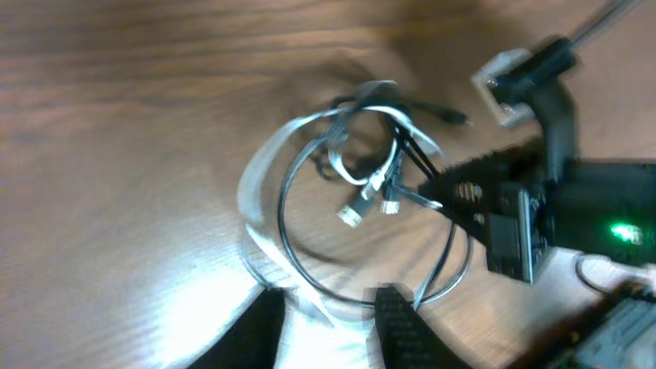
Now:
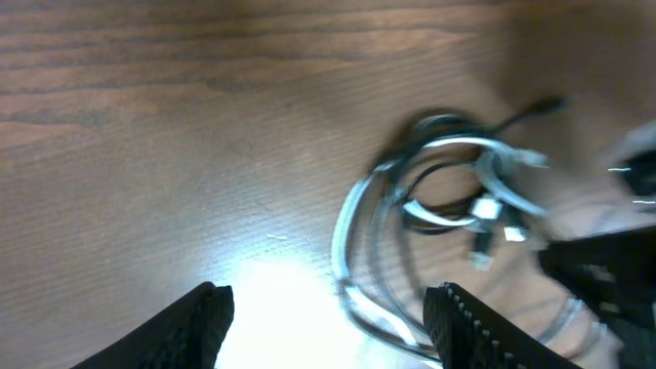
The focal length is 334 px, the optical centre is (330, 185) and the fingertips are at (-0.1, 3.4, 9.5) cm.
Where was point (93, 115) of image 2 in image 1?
[29, 134]
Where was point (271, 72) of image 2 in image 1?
[199, 88]
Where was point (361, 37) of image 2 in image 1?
[278, 56]
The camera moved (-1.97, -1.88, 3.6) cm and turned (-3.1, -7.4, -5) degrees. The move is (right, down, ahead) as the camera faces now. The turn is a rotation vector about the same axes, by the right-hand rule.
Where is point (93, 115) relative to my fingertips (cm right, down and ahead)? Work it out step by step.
Match in image 1: (29, 134)
Lens distortion: small
Corrected for the turn = (29, 134) rotated by (3.1, 7.4, 5) degrees = (102, 99)
Parallax in y = 99 - 115 = -16 px
Pixels from centre = 99 - 185 = -86 px
Depth = (focal length · move down - pixels from centre · move ahead) / parallax = (334 · (-1.88) - (-86) · 3.6) / (-16) = (-627.92 - (-309.6)) / (-16) = -318.32 / (-16) = 19.9 cm
Right of the camera ≈ -14.3 cm
Down from the camera ≈ -4.2 cm
From the fingertips = (right, down, depth) - fingertips = (-14.3, -4.2, 19.9) - (-0.1, 3.4, 9.5) = (-14.2, -7.6, 10.4) cm
Between the fingers? no
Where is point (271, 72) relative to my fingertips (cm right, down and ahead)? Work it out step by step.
Match in image 1: (199, 88)
Lens distortion: small
Corrected for the turn = (199, 88) rotated by (3.1, 7.4, 5) degrees = (254, 63)
Parallax in x = 254 - 271 = -17 px
Pixels from centre = 254 - 330 = -76 px
Depth = (focal length · move right - pixels from centre · move ahead) / parallax = (334 · (-1.97) - (-76) · 3.6) / (-17) = (-657.98 - (-273.6)) / (-17) = -384.38 / (-17) = 22.6 cm
Right of the camera = (x - centre x) · depth / focal length = (271 - 330) · 22.6 / 334 = -4.0 cm
Down from the camera = (y - centre y) · depth / focal length = (72 - 185) · 22.6 / 334 = -7.6 cm
From the fingertips = (right, down, depth) - fingertips = (-4.0, -7.6, 22.6) - (-0.1, 3.4, 9.5) = (-3.9, -11.0, 13.1) cm
Between the fingers? no
